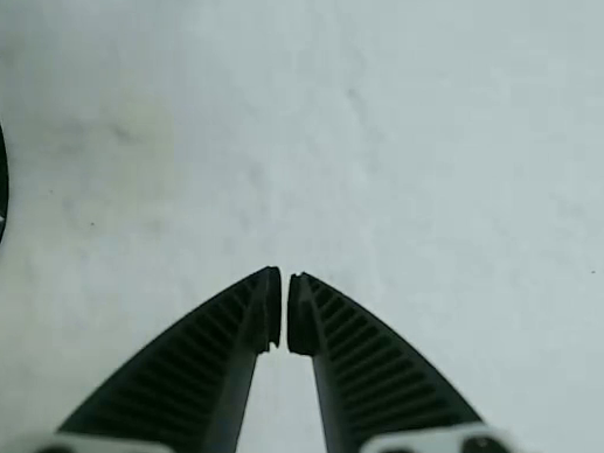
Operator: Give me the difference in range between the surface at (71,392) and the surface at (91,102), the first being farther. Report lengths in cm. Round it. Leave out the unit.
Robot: 3
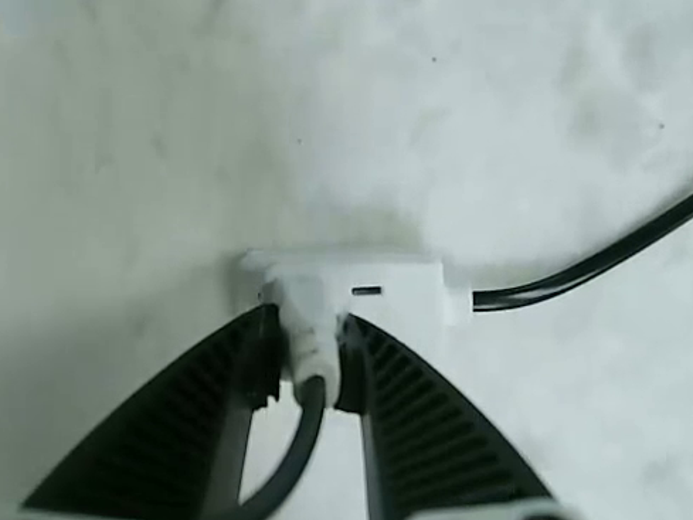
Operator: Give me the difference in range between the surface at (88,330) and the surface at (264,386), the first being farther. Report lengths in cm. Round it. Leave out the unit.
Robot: 5
